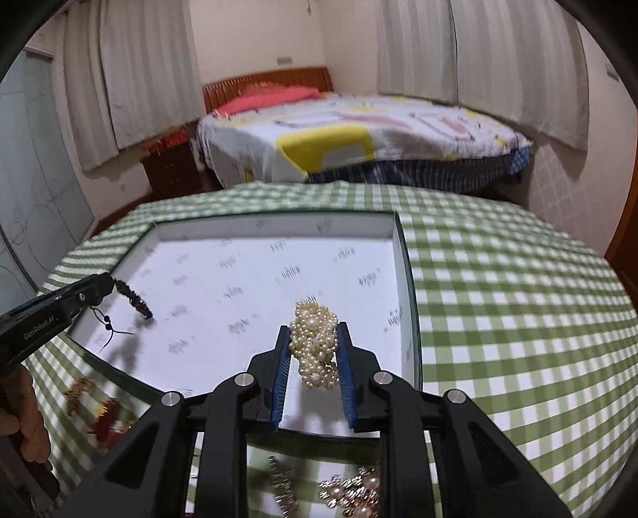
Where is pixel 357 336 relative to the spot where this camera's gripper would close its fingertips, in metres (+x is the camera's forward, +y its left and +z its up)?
(0.047, -0.033, -0.011)

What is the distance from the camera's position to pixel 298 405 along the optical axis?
0.467 ft

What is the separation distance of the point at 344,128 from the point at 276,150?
0.17m

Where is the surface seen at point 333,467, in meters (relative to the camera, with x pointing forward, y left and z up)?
(0.110, -0.013, -0.115)

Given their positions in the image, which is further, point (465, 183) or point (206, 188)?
point (206, 188)

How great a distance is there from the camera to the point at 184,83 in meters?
1.48

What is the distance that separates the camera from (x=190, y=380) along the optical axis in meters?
0.16

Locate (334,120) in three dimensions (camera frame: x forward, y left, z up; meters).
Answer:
(0.563, -0.061, 0.411)

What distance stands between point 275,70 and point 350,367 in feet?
9.22

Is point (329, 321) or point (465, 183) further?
point (465, 183)

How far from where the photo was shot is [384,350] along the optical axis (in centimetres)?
16.4

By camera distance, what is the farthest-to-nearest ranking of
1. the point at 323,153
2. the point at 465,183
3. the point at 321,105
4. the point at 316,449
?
the point at 321,105
the point at 465,183
the point at 323,153
the point at 316,449

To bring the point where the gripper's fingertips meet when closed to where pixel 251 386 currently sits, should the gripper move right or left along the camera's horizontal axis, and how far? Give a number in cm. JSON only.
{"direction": "left", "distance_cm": 2.0}

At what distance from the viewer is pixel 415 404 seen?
60 millimetres

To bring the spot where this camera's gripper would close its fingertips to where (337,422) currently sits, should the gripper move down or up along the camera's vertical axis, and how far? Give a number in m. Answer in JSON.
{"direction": "down", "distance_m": 0.057}

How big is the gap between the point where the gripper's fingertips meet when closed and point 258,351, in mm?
67

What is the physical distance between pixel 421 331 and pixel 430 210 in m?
0.24

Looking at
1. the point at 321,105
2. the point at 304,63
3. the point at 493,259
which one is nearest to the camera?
the point at 493,259

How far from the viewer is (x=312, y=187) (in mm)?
431

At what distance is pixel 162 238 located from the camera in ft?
1.04

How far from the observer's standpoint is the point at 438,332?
0.17m

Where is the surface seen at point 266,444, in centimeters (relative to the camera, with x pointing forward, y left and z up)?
(12.4, 2.8, -10.7)

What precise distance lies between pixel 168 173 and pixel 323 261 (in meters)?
2.11

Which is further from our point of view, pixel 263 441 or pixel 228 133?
pixel 228 133

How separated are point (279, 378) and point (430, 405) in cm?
5.2

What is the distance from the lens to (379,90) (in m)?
1.59

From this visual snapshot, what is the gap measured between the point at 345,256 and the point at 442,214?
7.67 inches
